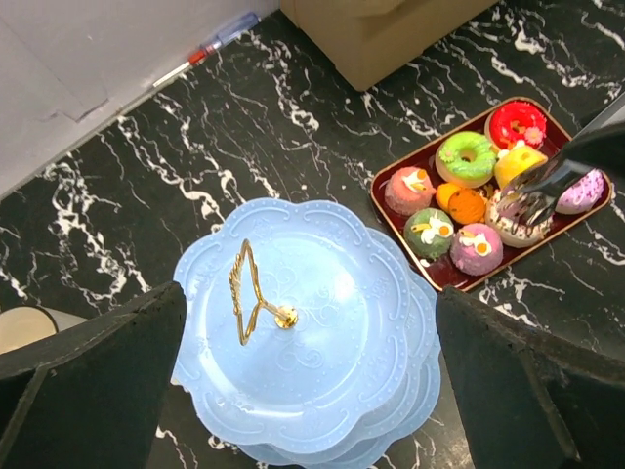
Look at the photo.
Centring the green donut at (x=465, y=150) horizontally in the photo means moving it to the left.
To get to the spot where the dark red tray at (x=442, y=274) is, the green cake at (x=428, y=229) should go, by the camera's axes, 21 millimeters right, 50 millimeters down and 18 millimeters forward.
Sliding the dark red tray at (x=442, y=274) over to the green donut would move it in the image in this vertical direction: up.
